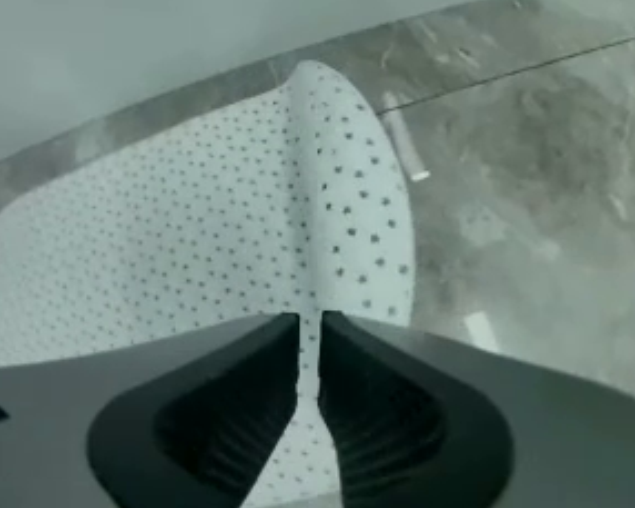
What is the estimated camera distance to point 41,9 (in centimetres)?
20.6

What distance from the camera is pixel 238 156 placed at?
31.2 cm

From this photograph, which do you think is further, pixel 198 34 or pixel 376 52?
pixel 376 52

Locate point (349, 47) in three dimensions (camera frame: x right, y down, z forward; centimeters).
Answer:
(3.9, -23.8, 34.0)

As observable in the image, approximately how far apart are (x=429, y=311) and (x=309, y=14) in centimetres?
33.2

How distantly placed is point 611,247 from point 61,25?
59.8 centimetres

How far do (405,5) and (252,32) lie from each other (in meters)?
0.190

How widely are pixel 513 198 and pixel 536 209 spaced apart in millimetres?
25

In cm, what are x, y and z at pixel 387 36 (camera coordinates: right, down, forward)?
(8.6, -25.3, 33.6)

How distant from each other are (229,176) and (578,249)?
13.69 inches

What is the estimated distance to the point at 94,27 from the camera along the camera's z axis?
0.248m

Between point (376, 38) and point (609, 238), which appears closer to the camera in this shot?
point (609, 238)

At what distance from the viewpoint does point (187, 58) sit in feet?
1.063

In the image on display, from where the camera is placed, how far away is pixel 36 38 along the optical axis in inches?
9.15

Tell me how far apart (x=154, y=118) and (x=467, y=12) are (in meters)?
0.423

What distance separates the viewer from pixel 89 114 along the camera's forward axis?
1.172 feet

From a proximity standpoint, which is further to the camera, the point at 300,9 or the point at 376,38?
the point at 376,38

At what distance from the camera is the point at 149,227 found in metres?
0.316

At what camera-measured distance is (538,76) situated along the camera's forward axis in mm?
307

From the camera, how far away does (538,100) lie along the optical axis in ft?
1.001

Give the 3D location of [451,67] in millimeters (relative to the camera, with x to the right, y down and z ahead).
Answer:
(155, -202, 321)
